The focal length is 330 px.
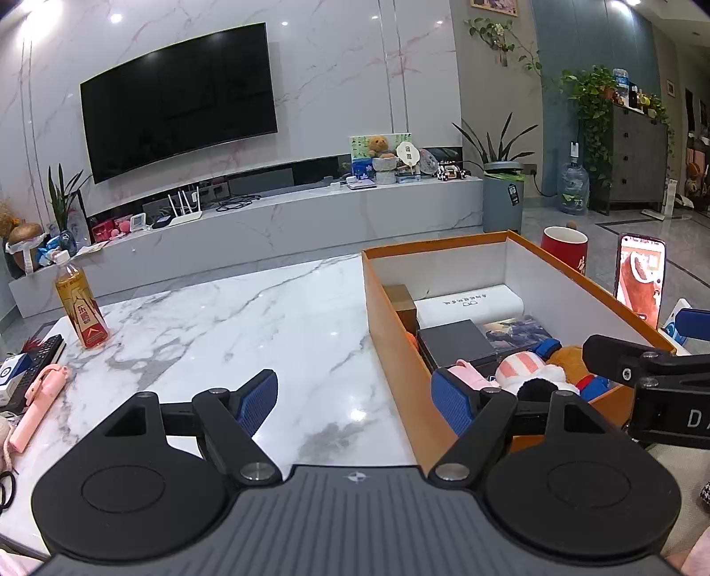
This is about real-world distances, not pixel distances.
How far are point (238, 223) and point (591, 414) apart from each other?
1800mm

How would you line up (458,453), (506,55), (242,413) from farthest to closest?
(506,55) → (242,413) → (458,453)

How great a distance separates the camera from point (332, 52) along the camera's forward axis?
1.513 m

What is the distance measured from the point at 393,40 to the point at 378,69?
0.224 metres

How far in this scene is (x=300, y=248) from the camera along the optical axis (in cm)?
181.1

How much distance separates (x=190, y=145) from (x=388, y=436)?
185.6 cm

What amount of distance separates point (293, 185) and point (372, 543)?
2041 mm

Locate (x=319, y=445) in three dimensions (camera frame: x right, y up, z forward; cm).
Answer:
(-3.9, -15.2, 30.6)

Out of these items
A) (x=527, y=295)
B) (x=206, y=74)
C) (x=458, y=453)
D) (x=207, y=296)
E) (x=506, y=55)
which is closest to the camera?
(x=458, y=453)

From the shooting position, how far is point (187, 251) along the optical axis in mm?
1661

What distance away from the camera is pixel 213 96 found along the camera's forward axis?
144.7 cm

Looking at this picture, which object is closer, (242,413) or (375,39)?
(242,413)

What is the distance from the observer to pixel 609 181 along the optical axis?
1.903 m

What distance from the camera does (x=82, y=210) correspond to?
1558mm

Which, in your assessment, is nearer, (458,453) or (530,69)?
(458,453)

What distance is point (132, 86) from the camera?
4.162ft

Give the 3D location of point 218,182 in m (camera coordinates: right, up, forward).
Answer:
(-0.834, 0.666, 1.769)

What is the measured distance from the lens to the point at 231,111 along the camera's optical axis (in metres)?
1.516

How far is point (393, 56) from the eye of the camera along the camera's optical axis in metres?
1.585

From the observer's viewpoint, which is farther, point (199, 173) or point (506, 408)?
point (199, 173)

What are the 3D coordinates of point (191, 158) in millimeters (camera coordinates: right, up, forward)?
(-979, 795, 1644)

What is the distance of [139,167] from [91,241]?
63.1 cm

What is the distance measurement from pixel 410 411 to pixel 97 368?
509mm
